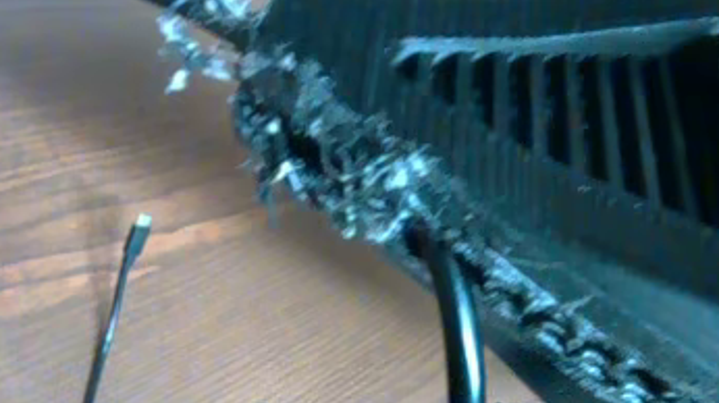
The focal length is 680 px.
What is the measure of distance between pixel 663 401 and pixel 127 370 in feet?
1.26

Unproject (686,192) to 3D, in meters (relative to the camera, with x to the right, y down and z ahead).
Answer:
(0.040, -0.001, 0.080)

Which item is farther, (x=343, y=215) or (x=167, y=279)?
(x=167, y=279)

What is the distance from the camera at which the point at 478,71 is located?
81 mm

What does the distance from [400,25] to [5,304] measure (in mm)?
377

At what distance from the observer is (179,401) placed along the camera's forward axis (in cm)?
42.1

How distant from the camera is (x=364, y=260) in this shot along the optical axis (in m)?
0.55

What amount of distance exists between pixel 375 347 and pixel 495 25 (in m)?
0.46

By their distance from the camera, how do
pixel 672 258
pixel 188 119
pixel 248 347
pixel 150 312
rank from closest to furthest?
pixel 672 258, pixel 150 312, pixel 248 347, pixel 188 119

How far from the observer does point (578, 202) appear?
7.0 cm

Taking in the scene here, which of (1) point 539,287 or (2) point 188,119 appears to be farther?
(2) point 188,119

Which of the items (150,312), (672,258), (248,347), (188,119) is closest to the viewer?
(672,258)

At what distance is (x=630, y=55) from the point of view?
8.8cm

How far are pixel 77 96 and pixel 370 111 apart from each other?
17.37 inches

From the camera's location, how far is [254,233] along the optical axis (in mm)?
501

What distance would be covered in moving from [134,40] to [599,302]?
1.629 feet

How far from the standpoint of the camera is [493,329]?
0.08 metres

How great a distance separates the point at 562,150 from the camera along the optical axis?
7.9cm

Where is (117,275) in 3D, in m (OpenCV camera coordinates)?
(-0.151, 0.046, 0.430)

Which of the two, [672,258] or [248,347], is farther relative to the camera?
[248,347]

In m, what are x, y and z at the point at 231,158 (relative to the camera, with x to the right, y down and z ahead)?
(-0.096, -0.032, 0.517)

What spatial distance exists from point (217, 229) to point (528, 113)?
424mm

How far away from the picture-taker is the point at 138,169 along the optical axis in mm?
468
